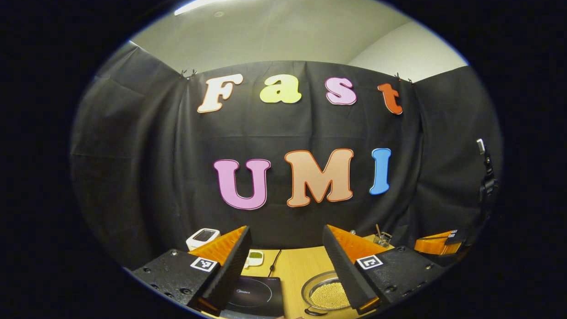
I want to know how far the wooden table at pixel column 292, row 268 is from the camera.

Its depth is about 49.8 centimetres.

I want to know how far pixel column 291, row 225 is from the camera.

Its depth is about 68.4 centimetres.

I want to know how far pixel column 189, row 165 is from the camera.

Its depth is about 70.2 centimetres.

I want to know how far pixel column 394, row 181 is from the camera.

Its depth is about 69.3 centimetres.

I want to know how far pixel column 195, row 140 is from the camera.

Its depth is about 70.6 centimetres.

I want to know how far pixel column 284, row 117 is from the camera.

Its depth is about 68.6 centimetres.

